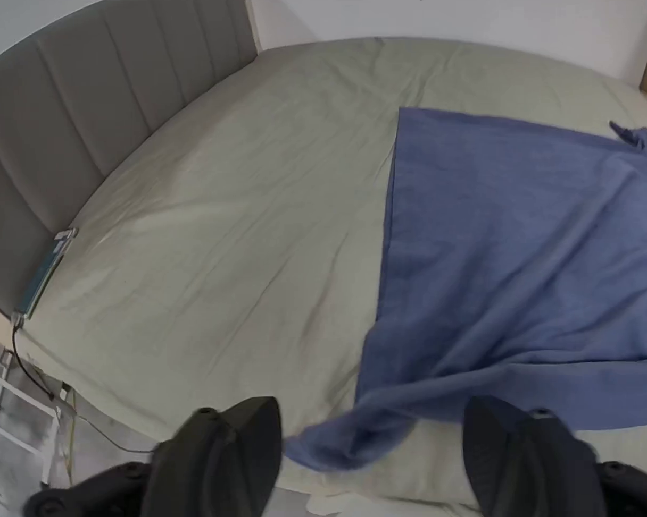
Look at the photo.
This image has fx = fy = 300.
Which sits in front relative to the camera, the spot at pixel <358, 110> or the spot at pixel <444, 308>?
Of the spot at pixel <358, 110> and the spot at pixel <444, 308>, the shallower in depth is the spot at pixel <444, 308>.

How far off is the spot at pixel <296, 153> from whoever took this picture?
As far as I can tell, the spot at pixel <296, 153> is 0.398 metres from the camera.

Please tell me the depth of the spot at pixel <494, 476> as seen from the camera.
In this image, the depth of the spot at pixel <494, 476> is roughly 0.064 metres.

Which of the spot at pixel <236, 221> or the spot at pixel <541, 228> is the shorter distance from the camera?
Comparing the spot at pixel <236, 221> and the spot at pixel <541, 228>, the smaller distance from the camera belongs to the spot at pixel <541, 228>.

How much distance lies between the spot at pixel <444, 308> and the spot at pixel <358, 110>, point to point?
The vector from the spot at pixel <444, 308> to the spot at pixel <358, 110> has a length of 0.378 metres.

please estimate depth for the spot at pixel <307, 254>
From the viewpoint of this photo, the spot at pixel <307, 254> is 0.277 metres away.

